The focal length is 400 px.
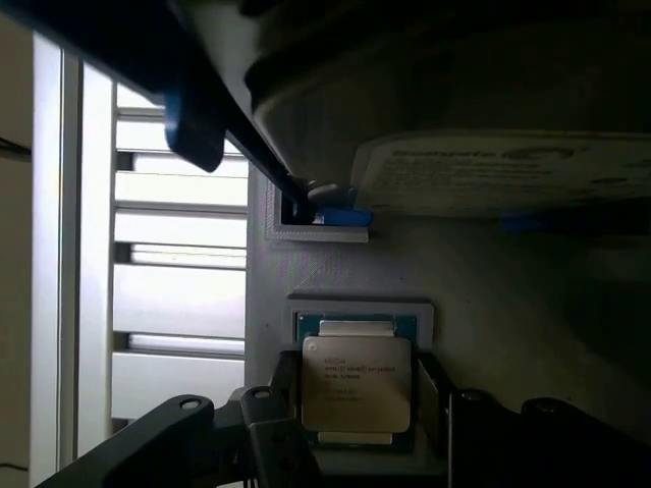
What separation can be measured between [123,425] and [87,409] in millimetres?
17

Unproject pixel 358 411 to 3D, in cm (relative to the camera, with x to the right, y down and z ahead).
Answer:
(1.1, 5.9, 14.0)

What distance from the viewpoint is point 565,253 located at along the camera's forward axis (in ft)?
0.519

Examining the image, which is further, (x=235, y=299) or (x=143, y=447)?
(x=235, y=299)

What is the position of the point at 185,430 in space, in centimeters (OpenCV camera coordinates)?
(-3.2, 4.3, 9.1)

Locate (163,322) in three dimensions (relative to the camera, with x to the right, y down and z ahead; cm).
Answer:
(-7.0, 3.4, 17.3)

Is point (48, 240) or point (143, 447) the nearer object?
point (143, 447)

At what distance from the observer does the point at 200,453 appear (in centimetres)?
9.4

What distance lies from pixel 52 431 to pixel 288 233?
14.6cm

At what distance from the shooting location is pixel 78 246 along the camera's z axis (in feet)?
0.563

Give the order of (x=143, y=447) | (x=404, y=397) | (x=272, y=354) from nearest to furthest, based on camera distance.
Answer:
(x=143, y=447), (x=404, y=397), (x=272, y=354)

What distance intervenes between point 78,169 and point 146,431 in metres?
0.131

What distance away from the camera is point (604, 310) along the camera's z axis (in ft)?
0.520

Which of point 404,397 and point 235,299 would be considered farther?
point 235,299

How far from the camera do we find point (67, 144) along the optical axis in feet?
0.555

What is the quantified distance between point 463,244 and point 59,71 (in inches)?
7.11

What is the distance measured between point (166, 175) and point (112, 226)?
0.106 ft

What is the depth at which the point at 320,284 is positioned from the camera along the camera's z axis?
160 millimetres

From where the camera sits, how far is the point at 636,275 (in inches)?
6.17

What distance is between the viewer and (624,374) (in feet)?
0.523

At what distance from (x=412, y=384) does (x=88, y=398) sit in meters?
0.140

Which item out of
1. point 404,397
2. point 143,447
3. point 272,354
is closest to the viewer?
point 143,447

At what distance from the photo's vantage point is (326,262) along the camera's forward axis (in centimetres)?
16.0
